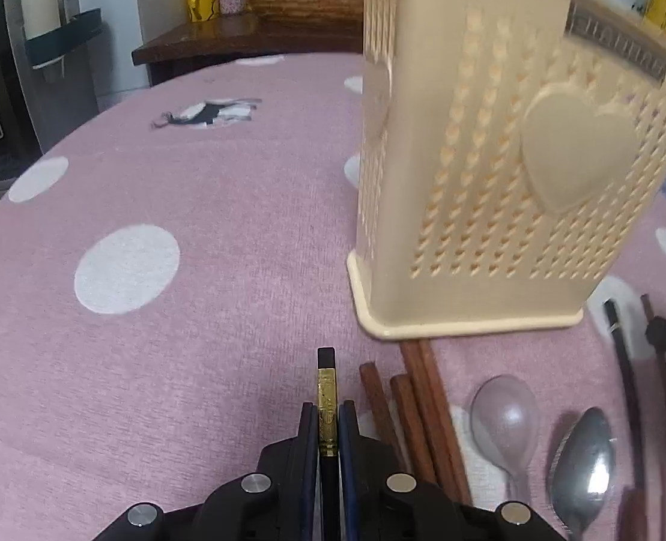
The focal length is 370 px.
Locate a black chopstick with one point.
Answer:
[326,373]

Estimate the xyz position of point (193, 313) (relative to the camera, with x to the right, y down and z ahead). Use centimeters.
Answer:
(-7.0, 2.0, 17.4)

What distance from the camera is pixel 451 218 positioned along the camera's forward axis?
0.122 meters

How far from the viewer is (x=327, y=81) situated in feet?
1.307

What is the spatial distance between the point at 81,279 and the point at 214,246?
86 mm

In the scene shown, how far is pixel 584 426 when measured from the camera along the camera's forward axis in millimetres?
123

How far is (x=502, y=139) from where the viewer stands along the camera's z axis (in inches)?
3.99

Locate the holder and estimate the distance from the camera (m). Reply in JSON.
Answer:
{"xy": [502, 157], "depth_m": 0.105}

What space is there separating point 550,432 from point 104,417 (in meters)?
0.208

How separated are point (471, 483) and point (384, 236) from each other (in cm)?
10.6

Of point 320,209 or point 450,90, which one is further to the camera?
point 320,209

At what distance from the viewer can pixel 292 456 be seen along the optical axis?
8.7 centimetres

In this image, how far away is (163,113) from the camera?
33.3cm

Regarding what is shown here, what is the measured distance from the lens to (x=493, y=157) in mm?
106

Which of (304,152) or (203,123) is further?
(203,123)

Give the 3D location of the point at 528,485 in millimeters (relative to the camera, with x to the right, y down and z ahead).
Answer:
(86, 89, 123)

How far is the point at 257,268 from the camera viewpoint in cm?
19.5

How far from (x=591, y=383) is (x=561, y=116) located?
14.4 cm

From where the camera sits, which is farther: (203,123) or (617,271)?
(203,123)
